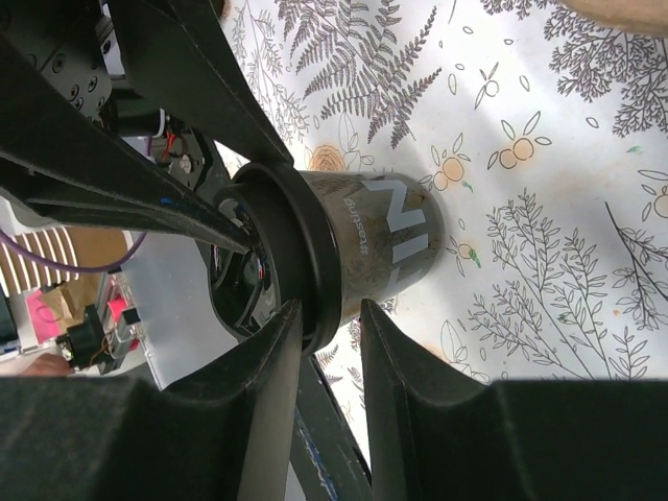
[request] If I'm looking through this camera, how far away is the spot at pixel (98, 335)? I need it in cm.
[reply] 96.5
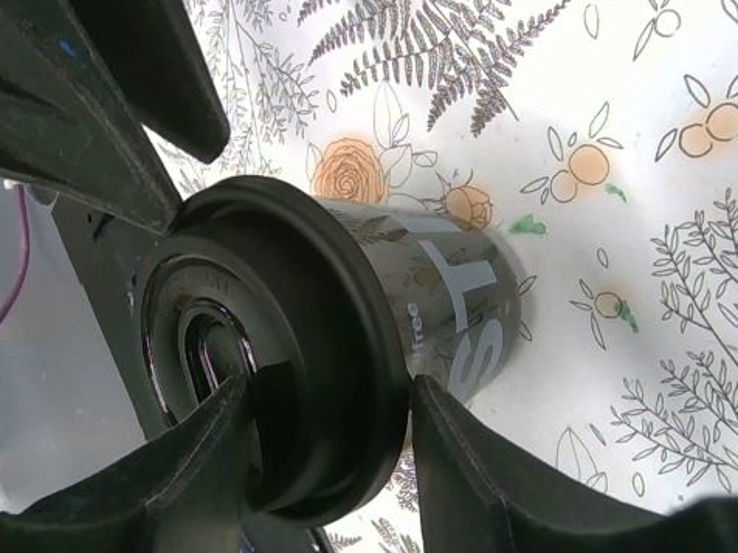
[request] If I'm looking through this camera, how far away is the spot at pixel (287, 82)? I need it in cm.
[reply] 26.8
